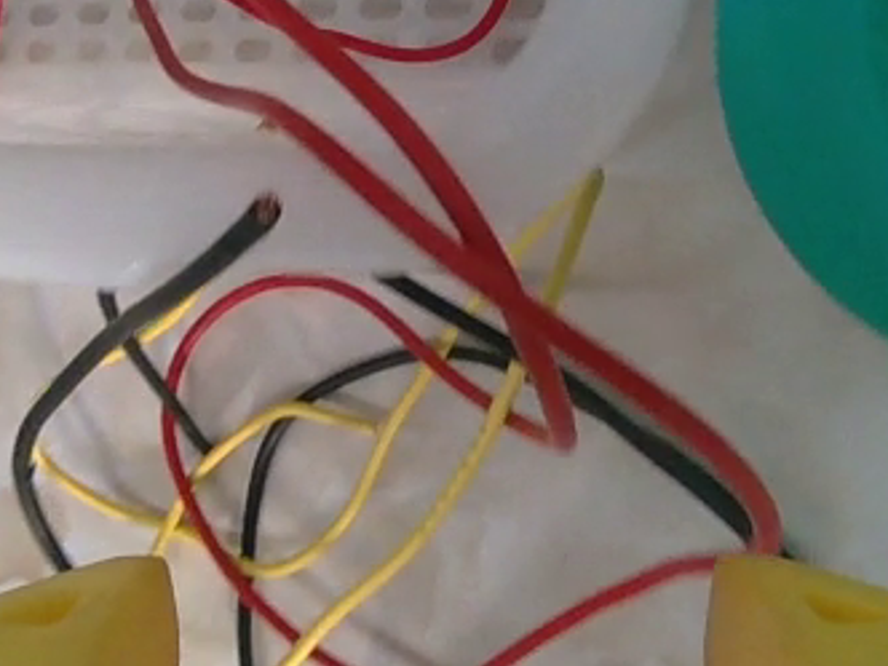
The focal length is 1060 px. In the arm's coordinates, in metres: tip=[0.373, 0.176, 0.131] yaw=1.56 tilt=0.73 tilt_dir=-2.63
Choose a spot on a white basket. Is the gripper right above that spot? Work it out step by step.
White basket: pixel (116, 196)
Going straight down, the gripper lands at: (690, 489)
Error right in the image ≈ -0.047 m
Error up in the image ≈ 0.042 m
Image right, in the arm's axes = (cos(yaw), sin(yaw)) = (cos(1.56), sin(1.56)) = (0.011, 1.000)
Image up, in the arm's axes = (-sin(yaw), cos(yaw)) = (-1.000, 0.011)
Move = error right * image right + error up * image up = -0.047 * (0.011, 1.000) + 0.042 * (-1.000, 0.011) = (-0.043, -0.047) m
Target = tip + move = (0.373, 0.176) + (-0.043, -0.047) = (0.330, 0.129) m
Distance to move = sqrt((-0.043)^2 + (-0.047)^2) = 0.064 m
Lined up (within 0.02 m)? 0.064 >= 0.02, so no
